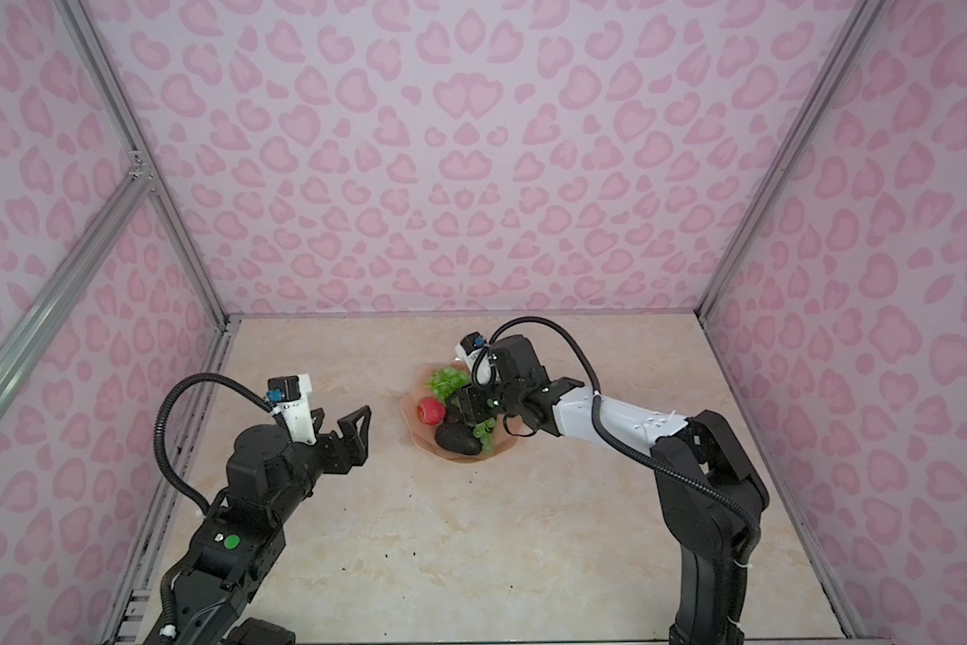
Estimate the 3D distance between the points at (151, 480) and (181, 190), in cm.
57.9
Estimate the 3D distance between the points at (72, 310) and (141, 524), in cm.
44.4
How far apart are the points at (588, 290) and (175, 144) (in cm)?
92.5
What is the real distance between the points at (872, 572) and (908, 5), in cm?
84.9
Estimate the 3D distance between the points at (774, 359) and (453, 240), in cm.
70.8
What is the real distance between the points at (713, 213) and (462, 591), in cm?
90.2
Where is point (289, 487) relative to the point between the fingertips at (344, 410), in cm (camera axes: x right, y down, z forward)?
-3.1, 7.0, -17.4
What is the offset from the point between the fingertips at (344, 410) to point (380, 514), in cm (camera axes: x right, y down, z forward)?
3.3, 20.5, 16.9
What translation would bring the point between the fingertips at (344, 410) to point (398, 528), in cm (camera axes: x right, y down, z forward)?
6.8, 22.5, 15.1
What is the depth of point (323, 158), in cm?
97.1
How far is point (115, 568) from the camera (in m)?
0.885
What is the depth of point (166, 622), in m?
0.473
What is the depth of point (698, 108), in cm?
90.2
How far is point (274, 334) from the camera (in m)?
1.213
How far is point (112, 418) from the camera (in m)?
0.892
